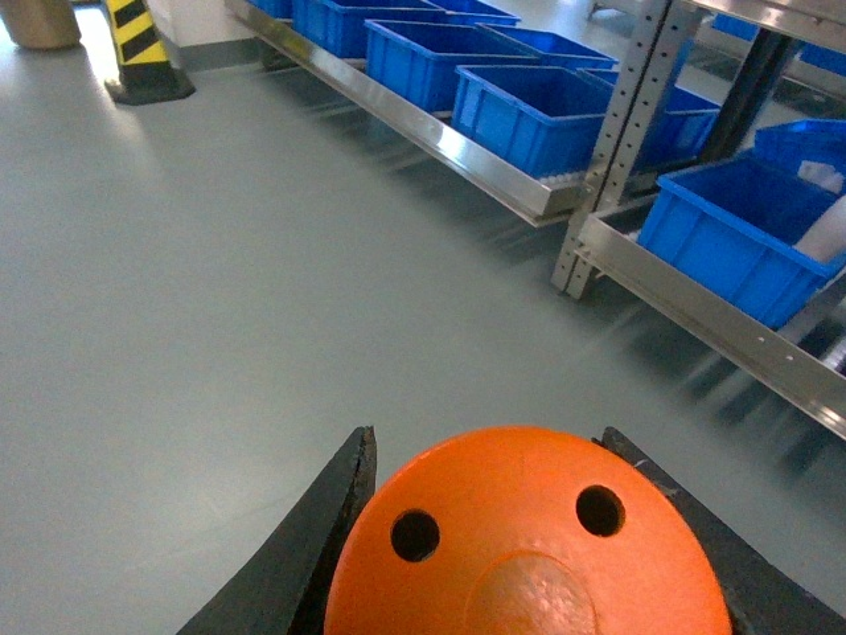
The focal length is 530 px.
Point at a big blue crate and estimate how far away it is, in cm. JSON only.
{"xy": [413, 58], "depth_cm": 158.6}
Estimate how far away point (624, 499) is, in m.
0.07
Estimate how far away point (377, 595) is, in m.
0.06
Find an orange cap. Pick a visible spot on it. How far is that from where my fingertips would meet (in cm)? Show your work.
Where the fingertips would meet: pixel (478, 450), depth ≈ 10.1 cm
Orange cap: pixel (516, 529), depth ≈ 6.4 cm
Ahead = object depth - fingertip depth = 6.4 - 10.1 = -3.7 cm
Right of the fingertips ≈ 0.1 cm
Down from the fingertips ≈ 0.1 cm
Straight-line distance = √(ahead² + right² + down²) = √((-3.7)² + 0.1² + 0.1²) = 3.7 cm
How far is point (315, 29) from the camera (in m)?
1.93
